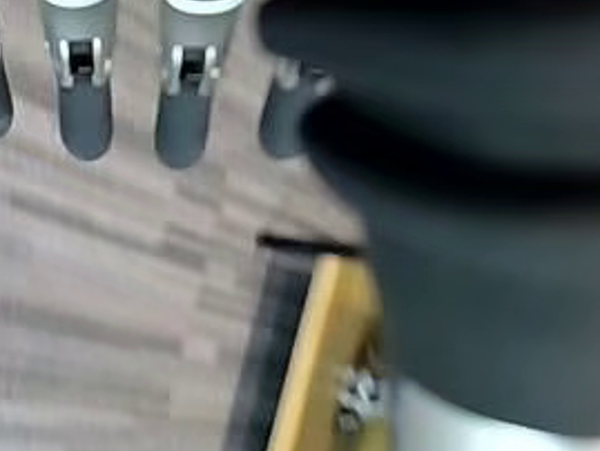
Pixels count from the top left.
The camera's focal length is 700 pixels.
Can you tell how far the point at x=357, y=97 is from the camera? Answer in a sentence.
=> From where the picture was taken, the point at x=357, y=97 is about 0.07 m away.
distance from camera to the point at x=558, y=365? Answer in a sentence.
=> As far as I can tell, the point at x=558, y=365 is 0.07 m from the camera.
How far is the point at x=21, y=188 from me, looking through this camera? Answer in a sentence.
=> The point at x=21, y=188 has a depth from the camera of 0.70 m.
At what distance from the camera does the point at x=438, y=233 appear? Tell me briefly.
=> The depth of the point at x=438, y=233 is 0.07 m.
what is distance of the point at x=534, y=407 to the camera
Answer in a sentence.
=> From where the picture was taken, the point at x=534, y=407 is about 0.08 m away.
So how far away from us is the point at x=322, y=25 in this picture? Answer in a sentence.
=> Looking through the camera, the point at x=322, y=25 is about 0.06 m away.
